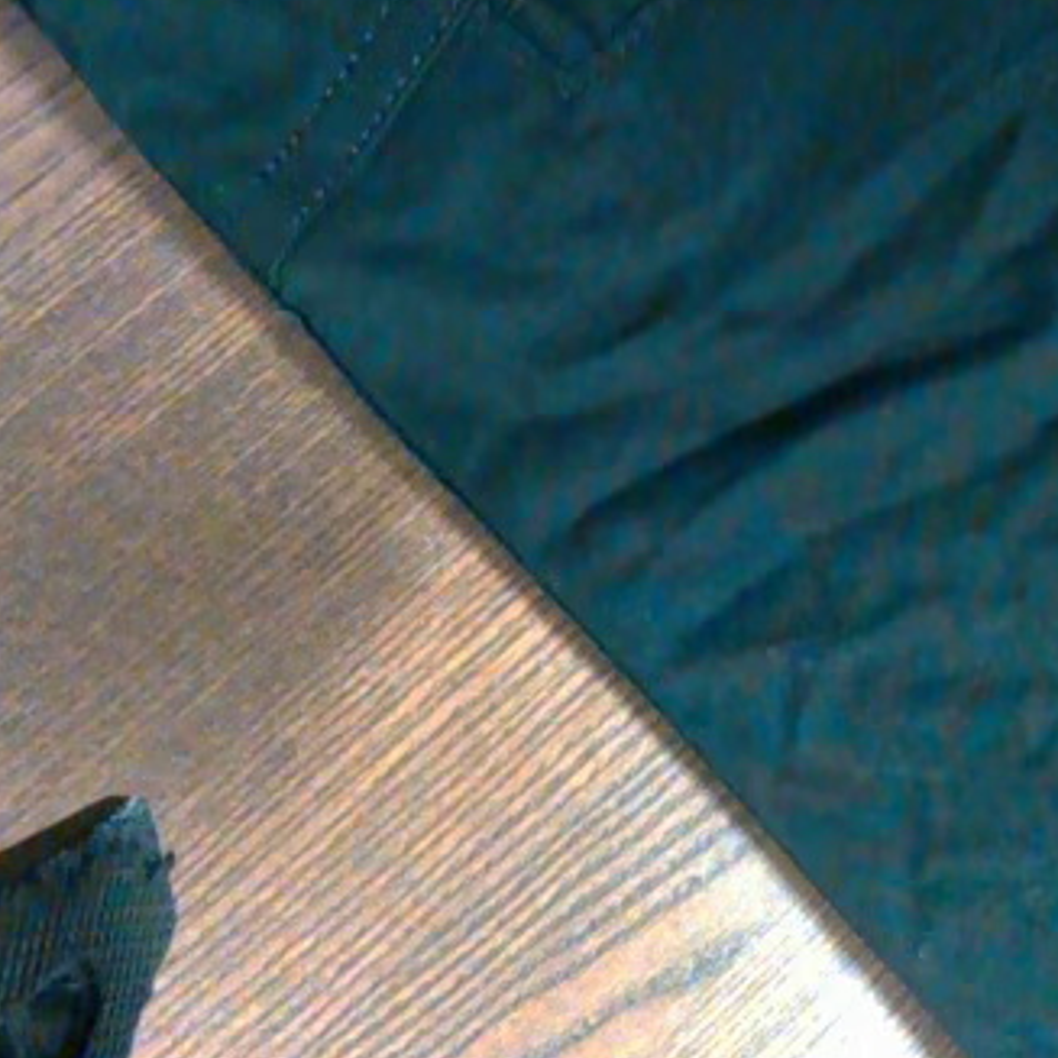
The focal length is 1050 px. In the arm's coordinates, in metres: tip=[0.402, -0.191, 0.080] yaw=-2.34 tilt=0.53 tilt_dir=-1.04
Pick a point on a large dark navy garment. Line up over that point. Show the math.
Large dark navy garment: pixel (1004, 286)
Spot straight below the gripper: (574, 715)
Gap right in the image ≈ 0.084 m
Gap up in the image ≈ 0.081 m
Image right, in the arm's axes = (cos(yaw), sin(yaw)) = (cos(-2.34), sin(-2.34)) = (-0.696, -0.718)
Image up, in the arm's axes = (-sin(yaw), cos(yaw)) = (0.718, -0.696)
Move = gap right * image right + gap up * image up = 0.084 * (-0.696, -0.718) + 0.081 * (0.718, -0.696) = (0.000, -0.117) m
Goal = tip + move = (0.402, -0.191) + (0.000, -0.117) = (0.402, -0.308) m
Distance to move = sqrt(0.000^2 + (-0.117)^2) = 0.117 m
Lined up to begin with (within 0.02 m)? 0.117 >= 0.02, so no
